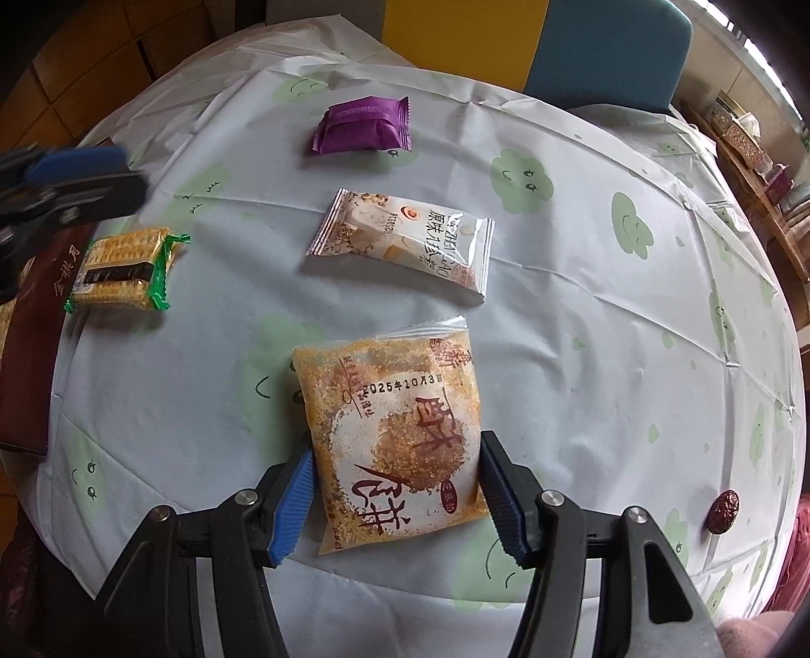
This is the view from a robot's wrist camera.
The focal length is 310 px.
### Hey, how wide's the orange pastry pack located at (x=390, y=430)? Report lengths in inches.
2.4 inches

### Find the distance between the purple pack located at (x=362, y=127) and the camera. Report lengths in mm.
155 millimetres

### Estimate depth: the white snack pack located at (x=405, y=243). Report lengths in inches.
5.3 inches

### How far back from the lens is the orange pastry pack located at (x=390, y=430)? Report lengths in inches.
4.1 inches

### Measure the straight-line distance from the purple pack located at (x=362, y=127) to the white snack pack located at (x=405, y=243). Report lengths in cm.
9.5 centimetres

